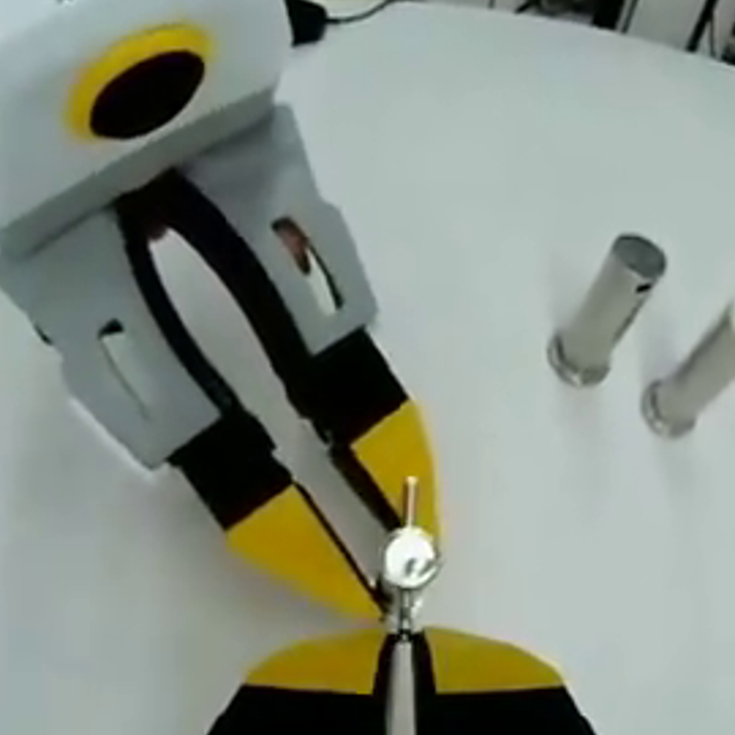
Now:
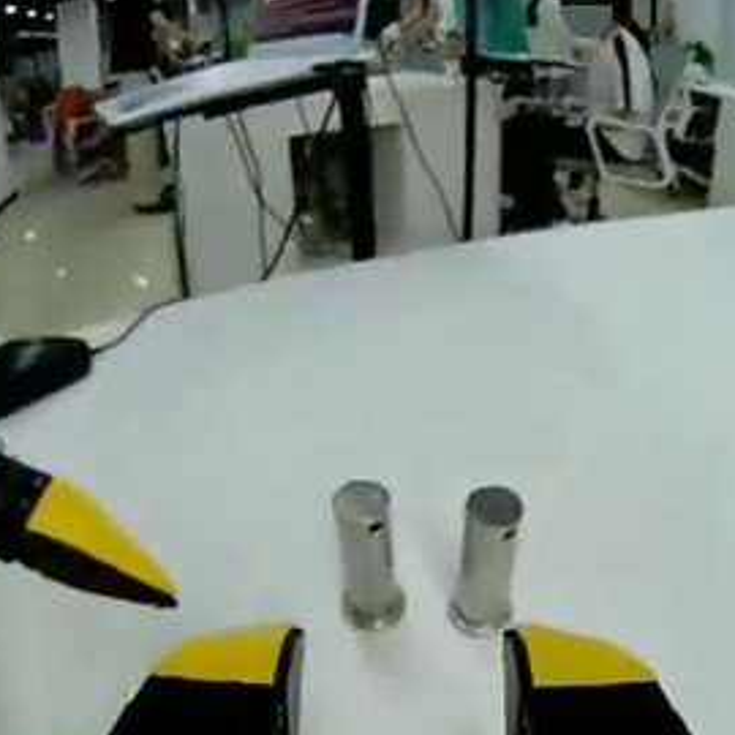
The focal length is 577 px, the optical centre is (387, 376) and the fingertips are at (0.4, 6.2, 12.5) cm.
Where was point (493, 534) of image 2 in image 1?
out of view
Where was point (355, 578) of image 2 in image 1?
[580, 327]
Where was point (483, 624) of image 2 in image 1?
[668, 424]
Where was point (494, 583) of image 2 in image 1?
[699, 393]
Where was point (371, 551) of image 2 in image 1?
[623, 306]
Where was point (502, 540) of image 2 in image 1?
out of view
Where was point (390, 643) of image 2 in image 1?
[584, 401]
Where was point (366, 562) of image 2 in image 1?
[602, 317]
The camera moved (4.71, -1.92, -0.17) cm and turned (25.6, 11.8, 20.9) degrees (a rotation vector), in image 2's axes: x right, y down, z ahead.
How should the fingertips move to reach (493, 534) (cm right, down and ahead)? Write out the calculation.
Match in image 1: out of view, so can't triangulate
Estimated depth ≈ 17.5 cm
Right of the camera ≈ 3.3 cm
Down from the camera ≈ 5.0 cm
Offset = (right, down, depth) - fingertips = (3.3, 5.0, 17.5) - (0.4, 6.2, 12.5) = (2.9, -1.2, 5.0) cm
Between the fingers? no
